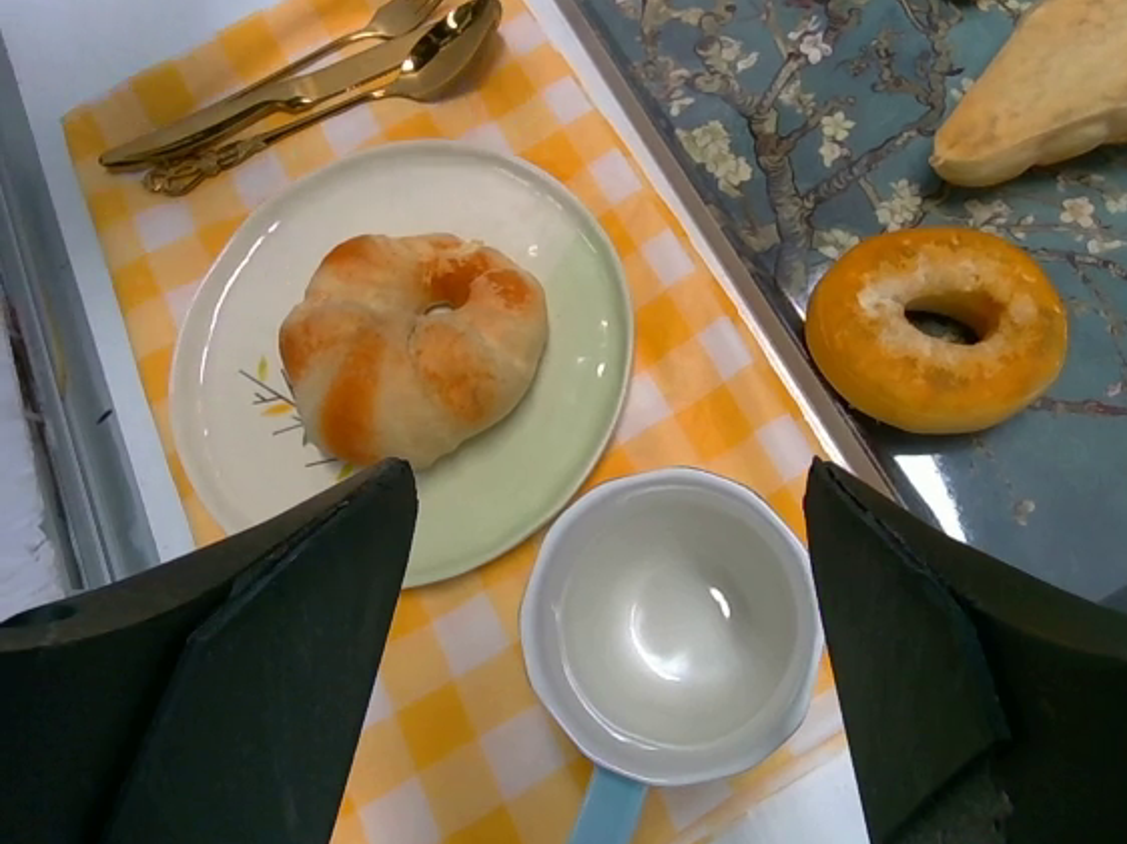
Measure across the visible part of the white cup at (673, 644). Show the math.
True size ≈ 7.9 cm
Opposite edges: (640, 476), (700, 781)
Size in pixels = √((700 - 640)² + (781 - 476)²) = 311 px
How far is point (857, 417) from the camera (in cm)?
31.5
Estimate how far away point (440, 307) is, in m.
0.35
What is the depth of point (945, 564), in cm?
9.5
